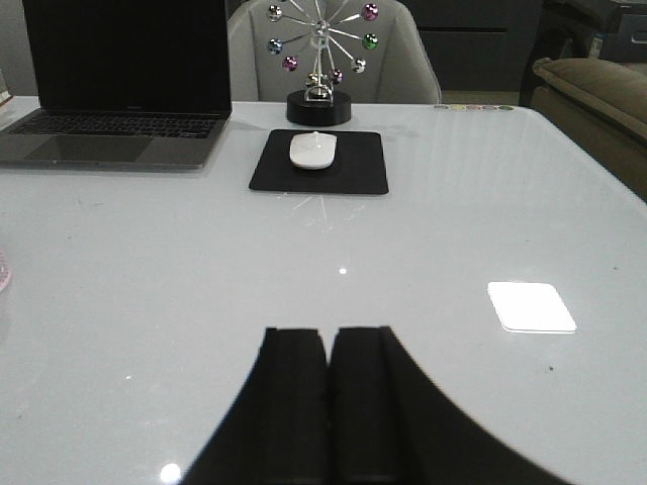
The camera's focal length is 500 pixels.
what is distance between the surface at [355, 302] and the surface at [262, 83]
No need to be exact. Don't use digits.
Seventy-one centimetres.

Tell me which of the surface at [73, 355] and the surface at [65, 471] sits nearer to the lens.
The surface at [65, 471].

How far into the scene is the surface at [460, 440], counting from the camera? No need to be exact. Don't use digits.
Seven centimetres.

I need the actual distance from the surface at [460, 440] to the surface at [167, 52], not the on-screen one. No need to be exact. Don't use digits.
Seventy-nine centimetres.

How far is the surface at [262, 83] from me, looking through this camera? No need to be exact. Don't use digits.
One hundred centimetres.

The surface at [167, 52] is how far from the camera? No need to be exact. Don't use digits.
Seventy-six centimetres.

